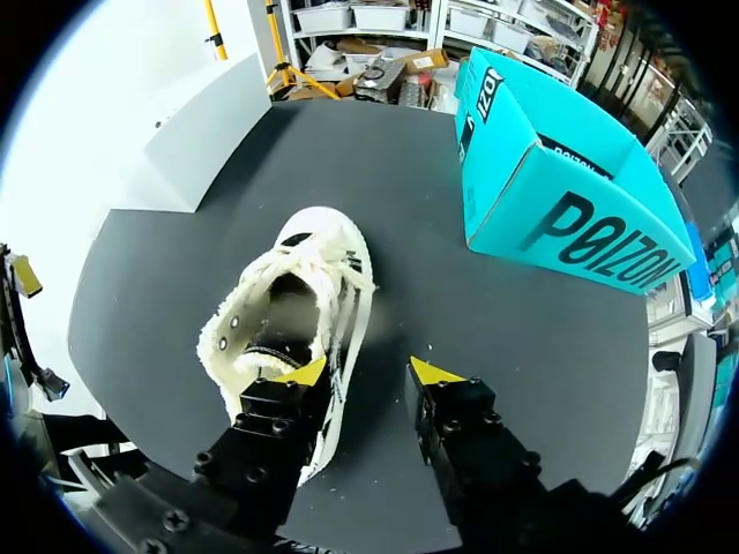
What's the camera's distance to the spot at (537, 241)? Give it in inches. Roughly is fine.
~8 inches
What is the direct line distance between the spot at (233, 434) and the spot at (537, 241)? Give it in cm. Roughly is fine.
~28 centimeters
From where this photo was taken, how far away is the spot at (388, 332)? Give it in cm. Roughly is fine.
~23 centimeters
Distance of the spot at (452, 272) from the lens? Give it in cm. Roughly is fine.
~25 centimeters
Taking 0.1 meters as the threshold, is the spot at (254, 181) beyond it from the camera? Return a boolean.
True
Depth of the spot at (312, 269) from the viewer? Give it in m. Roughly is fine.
~0.16 meters
